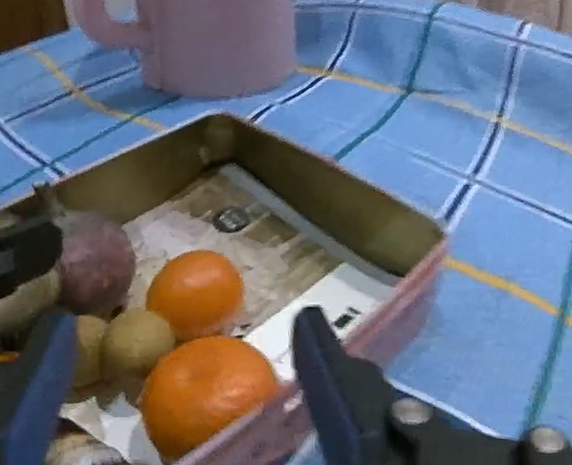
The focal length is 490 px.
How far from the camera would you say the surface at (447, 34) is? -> approximately 0.37 meters
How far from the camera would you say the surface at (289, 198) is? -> approximately 0.26 meters
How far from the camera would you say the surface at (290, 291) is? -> approximately 0.22 meters
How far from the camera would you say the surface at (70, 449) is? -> approximately 0.13 meters
